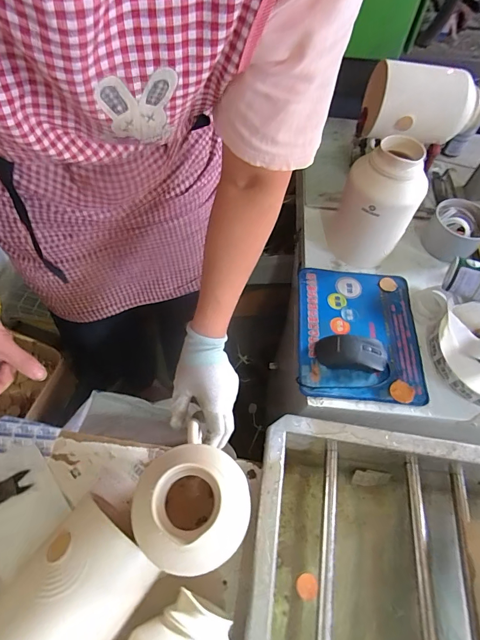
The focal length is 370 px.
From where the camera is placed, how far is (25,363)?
1.430 ft

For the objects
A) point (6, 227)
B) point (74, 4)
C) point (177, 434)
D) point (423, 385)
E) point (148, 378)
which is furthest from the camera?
point (148, 378)

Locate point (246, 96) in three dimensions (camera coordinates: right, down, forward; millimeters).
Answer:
(5, -177, 291)

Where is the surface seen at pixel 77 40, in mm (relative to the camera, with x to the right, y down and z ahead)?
(-86, -149, 196)

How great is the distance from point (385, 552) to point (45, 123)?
76.4 cm

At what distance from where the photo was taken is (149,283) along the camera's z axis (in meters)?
0.733

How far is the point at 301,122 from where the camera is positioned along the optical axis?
0.314m

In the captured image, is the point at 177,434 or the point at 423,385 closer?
the point at 423,385

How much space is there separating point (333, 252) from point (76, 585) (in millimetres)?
640

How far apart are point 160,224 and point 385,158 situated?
0.380m

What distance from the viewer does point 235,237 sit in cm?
43.6

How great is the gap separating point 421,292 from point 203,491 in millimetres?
535

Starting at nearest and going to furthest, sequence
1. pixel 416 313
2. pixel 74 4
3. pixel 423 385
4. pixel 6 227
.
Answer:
pixel 74 4 → pixel 6 227 → pixel 423 385 → pixel 416 313

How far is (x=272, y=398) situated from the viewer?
121.3cm

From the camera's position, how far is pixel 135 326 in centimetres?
114.8

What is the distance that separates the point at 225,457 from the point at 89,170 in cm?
37.9

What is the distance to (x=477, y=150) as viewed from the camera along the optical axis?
89.2 centimetres

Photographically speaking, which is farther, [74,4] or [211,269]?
[211,269]

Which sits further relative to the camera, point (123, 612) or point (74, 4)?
point (123, 612)

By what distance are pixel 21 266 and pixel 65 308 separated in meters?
0.119

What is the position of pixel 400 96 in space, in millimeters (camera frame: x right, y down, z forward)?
(310, -430, 707)

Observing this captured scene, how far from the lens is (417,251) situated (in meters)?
0.781

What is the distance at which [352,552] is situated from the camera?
671 mm
